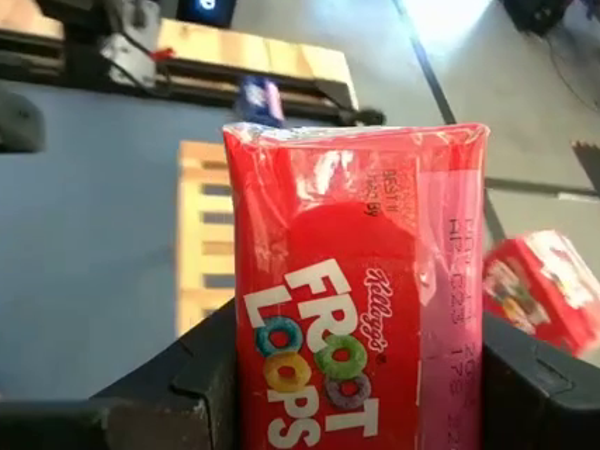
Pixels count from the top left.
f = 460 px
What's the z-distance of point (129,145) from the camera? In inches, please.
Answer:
22.8
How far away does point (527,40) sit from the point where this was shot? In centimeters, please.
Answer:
319.3
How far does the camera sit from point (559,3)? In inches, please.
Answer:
118.4
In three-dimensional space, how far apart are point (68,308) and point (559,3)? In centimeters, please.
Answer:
359.1
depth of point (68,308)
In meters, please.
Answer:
0.450
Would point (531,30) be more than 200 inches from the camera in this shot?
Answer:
Nope
